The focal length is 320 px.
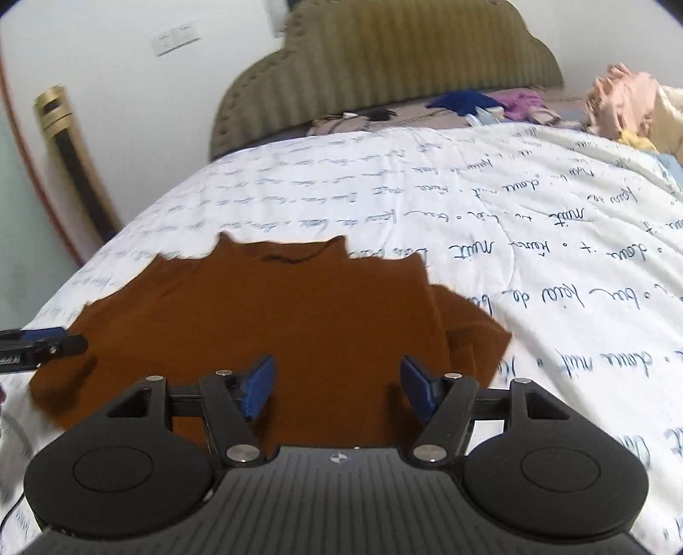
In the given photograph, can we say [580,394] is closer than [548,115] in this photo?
Yes

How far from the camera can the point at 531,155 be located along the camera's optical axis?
1.311 ft

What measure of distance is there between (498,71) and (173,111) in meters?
1.569

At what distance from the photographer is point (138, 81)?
2.723 feet

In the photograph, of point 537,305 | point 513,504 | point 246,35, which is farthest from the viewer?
point 246,35

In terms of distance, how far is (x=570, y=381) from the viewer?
158 millimetres

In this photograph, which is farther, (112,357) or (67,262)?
(67,262)

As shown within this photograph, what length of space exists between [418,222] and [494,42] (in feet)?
5.312

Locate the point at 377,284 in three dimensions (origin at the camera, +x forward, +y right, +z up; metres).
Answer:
(0.273, 0.033, 0.002)

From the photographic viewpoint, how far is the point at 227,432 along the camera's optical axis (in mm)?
64

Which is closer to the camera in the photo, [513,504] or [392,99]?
[513,504]

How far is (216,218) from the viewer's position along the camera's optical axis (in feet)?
1.464

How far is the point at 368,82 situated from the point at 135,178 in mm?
1011

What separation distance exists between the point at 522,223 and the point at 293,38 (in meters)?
1.135

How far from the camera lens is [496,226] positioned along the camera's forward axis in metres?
0.301

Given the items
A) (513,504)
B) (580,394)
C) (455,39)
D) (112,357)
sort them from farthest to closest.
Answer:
(455,39) → (112,357) → (580,394) → (513,504)

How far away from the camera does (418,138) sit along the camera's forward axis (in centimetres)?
50.3

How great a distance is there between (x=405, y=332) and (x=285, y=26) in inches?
49.63

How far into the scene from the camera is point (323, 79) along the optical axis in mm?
1051

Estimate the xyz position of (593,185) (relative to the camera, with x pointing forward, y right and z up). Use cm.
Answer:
(30.7, 33.9, 13.4)

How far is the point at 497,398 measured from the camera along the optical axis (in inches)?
3.36

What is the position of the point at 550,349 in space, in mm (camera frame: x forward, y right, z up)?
(180, 145, -43)

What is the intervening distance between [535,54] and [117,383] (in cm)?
225.5
